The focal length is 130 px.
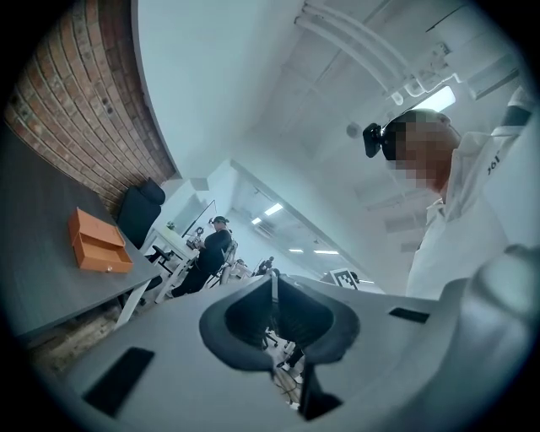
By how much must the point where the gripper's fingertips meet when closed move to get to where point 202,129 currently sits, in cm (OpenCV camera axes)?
(-68.7, -88.1, 92.0)

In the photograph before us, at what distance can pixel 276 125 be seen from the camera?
6.513ft

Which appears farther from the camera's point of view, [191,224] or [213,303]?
[191,224]

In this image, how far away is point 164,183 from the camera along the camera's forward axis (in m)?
1.220

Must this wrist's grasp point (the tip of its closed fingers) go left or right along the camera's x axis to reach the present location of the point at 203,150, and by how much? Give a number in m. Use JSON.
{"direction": "left", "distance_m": 0.802}

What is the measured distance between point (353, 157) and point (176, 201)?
2.754 metres

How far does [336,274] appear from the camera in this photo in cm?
21.5

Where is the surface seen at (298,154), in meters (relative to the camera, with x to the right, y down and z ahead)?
(0.493, -1.081, 2.195)

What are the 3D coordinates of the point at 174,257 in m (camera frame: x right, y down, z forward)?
(-2.300, 1.048, 2.513)

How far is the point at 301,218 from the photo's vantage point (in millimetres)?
2035

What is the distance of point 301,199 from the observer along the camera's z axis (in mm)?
2007

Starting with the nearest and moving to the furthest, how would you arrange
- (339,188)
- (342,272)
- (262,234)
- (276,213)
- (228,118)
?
1. (342,272)
2. (228,118)
3. (339,188)
4. (276,213)
5. (262,234)

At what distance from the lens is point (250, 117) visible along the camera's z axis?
1.649 metres

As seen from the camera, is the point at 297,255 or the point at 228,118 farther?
the point at 297,255

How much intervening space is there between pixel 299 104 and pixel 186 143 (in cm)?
161.2

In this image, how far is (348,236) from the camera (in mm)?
2241

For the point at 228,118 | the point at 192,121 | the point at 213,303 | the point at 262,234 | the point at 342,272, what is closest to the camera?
the point at 213,303

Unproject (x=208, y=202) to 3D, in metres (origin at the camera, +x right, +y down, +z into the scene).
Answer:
(-1.377, -0.256, 2.645)

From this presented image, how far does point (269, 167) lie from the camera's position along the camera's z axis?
6.301ft

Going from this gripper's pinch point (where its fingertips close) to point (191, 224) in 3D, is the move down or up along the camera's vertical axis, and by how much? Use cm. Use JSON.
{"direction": "down", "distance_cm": 15.7}

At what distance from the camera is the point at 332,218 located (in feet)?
7.158

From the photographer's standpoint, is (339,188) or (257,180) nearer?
(257,180)

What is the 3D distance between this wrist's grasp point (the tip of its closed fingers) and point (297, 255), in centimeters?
592.7

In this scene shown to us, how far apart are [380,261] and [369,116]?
10.617 ft

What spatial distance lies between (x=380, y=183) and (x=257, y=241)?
4673mm

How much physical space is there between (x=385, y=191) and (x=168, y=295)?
404.2cm

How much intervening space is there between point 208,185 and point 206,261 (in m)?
1.098
